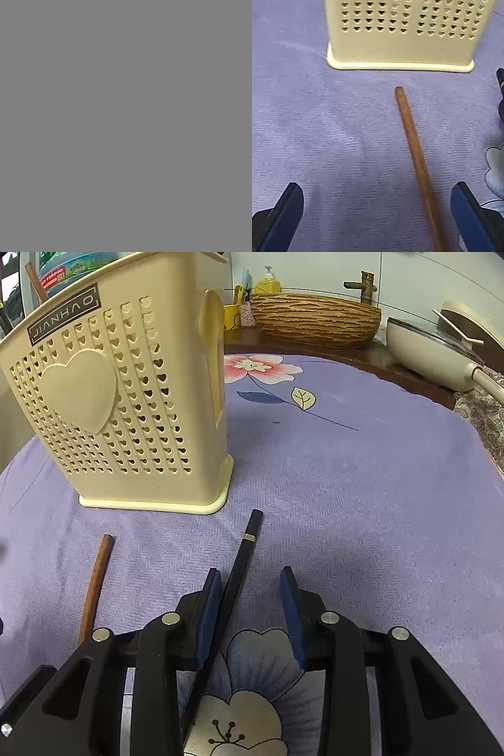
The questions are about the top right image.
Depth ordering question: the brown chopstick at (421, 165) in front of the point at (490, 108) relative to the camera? Yes.
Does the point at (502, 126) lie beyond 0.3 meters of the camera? No.
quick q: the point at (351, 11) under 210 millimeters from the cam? Yes.
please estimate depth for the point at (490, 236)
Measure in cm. Depth: 7.3 centimeters.
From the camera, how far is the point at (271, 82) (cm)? About 19.4 centimeters.
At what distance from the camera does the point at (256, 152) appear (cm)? 15.5 centimeters from the camera.
